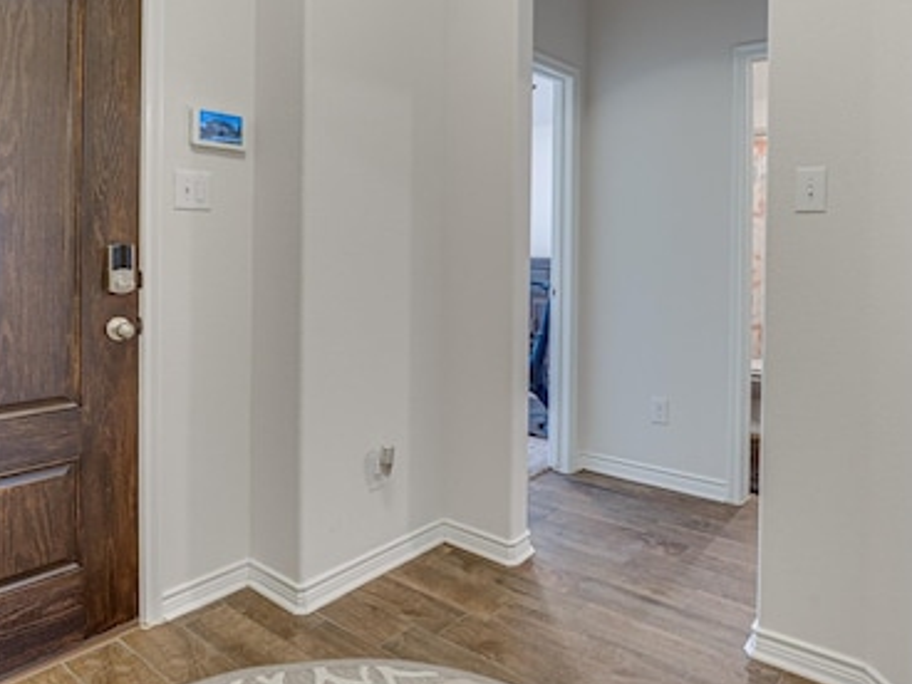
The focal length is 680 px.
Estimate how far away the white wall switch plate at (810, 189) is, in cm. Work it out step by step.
Opposite edges: (810, 166), (810, 214)
True size ~ 12.2 cm
Size in the image = 214 - 166 = 48 px
Distance = focal length * true size / size in the image = 680 * 12.2 / 48 = 172.8 cm
